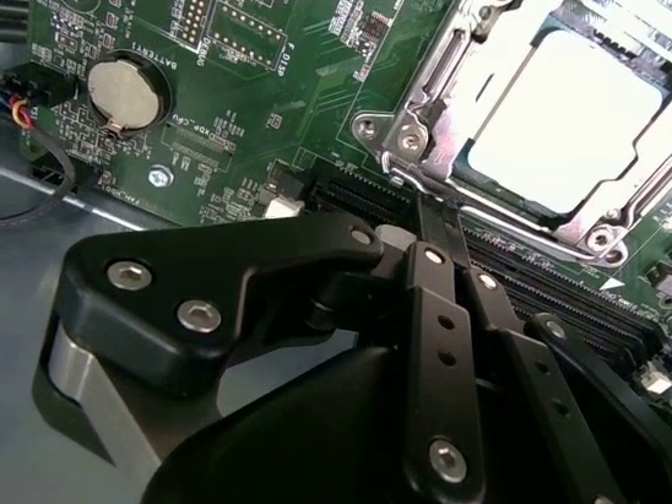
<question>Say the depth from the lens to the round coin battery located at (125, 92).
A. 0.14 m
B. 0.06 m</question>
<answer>A</answer>
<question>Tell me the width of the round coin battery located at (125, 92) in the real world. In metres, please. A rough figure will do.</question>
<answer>0.02 m</answer>
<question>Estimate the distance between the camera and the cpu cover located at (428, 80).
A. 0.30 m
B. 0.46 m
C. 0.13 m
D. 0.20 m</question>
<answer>C</answer>
